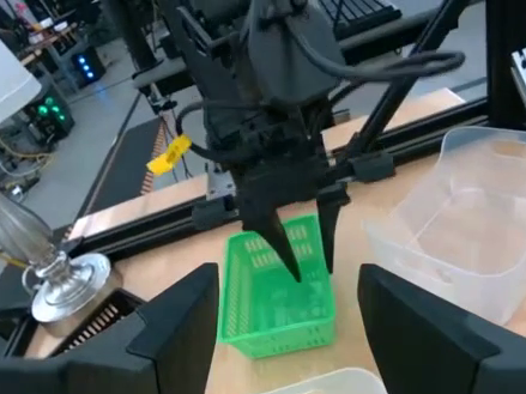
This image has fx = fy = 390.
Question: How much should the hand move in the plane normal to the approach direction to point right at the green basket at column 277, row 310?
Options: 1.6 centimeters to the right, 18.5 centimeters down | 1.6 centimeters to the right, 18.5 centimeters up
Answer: 1.6 centimeters to the right, 18.5 centimeters down

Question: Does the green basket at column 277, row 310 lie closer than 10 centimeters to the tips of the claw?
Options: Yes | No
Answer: No

